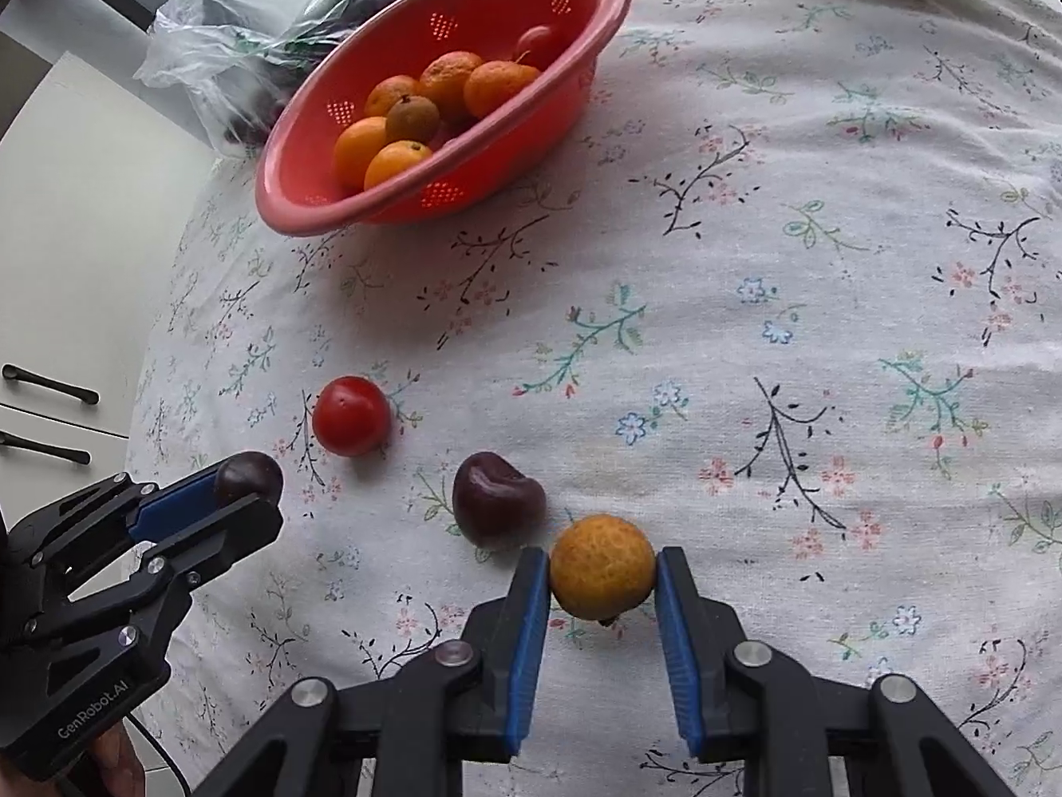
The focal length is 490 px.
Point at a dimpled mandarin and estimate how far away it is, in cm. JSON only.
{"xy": [600, 560], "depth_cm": 11.2}
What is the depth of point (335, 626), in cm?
17.3
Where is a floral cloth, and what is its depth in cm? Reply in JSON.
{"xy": [866, 296], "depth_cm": 13.9}
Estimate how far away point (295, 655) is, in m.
0.18
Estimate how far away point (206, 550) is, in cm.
11.5
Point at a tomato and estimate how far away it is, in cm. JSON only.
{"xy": [352, 412], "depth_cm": 16.5}
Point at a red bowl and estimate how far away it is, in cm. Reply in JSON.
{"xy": [485, 26], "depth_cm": 20.0}
